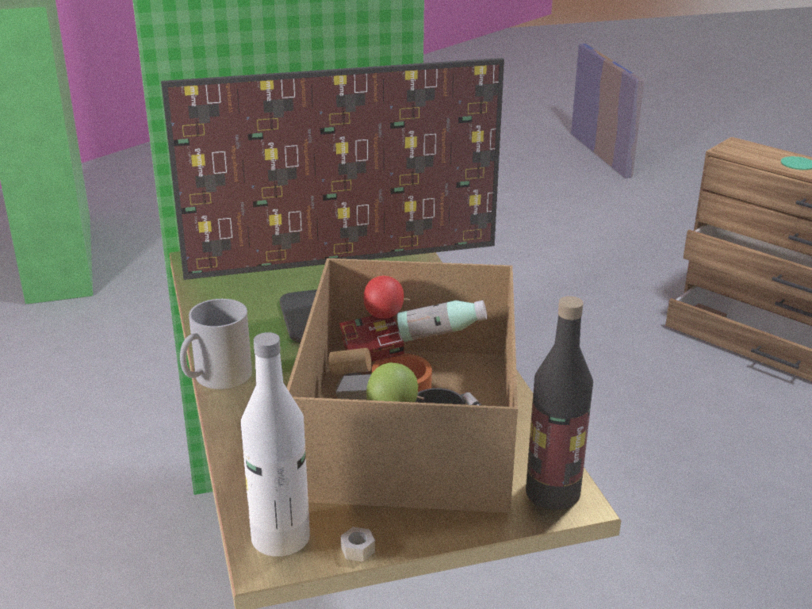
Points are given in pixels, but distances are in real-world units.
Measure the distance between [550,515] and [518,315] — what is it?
1737mm

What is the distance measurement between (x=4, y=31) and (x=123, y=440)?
114.7 centimetres

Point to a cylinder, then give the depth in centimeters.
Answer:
[350, 361], 156.2 centimeters

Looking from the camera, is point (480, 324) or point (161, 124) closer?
point (480, 324)

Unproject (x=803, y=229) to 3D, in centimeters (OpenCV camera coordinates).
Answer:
(106.0, -20.0, 275.1)

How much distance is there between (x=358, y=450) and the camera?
4.458 ft

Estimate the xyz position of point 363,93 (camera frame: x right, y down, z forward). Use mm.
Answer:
(-68, -340, 1665)

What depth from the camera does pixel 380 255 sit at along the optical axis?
1816 millimetres

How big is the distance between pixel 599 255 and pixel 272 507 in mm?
2358

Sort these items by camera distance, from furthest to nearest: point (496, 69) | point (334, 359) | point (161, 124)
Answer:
point (161, 124)
point (496, 69)
point (334, 359)

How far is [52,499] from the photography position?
2.356 metres

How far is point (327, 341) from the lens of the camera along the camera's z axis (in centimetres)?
168.3

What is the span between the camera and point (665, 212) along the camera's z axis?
12.324ft

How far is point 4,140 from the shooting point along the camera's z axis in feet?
9.483

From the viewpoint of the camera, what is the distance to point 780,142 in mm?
4399

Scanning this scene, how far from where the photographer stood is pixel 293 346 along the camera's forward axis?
5.769 feet

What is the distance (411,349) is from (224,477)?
16.78 inches

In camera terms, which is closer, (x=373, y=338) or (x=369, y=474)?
(x=369, y=474)
